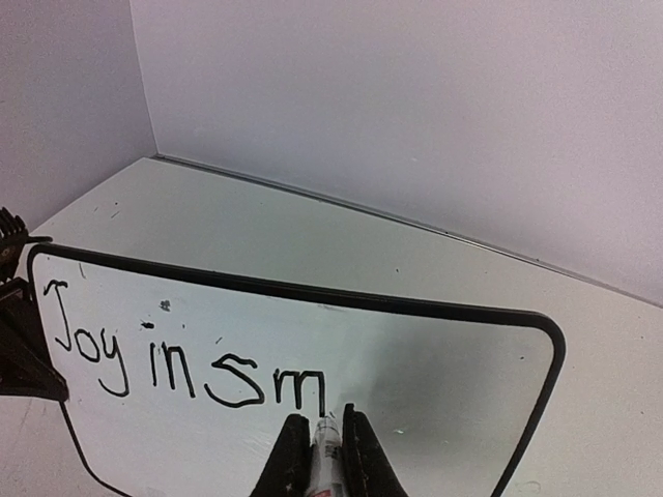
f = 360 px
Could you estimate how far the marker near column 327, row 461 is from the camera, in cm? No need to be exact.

roughly 7 centimetres

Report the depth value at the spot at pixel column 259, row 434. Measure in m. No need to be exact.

roughly 0.16 metres

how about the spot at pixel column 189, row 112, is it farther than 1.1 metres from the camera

no

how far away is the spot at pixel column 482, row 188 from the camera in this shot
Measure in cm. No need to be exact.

roughly 47 centimetres

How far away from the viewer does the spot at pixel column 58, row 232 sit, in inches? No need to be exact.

roughly 21 inches

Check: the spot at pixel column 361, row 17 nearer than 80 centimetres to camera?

yes

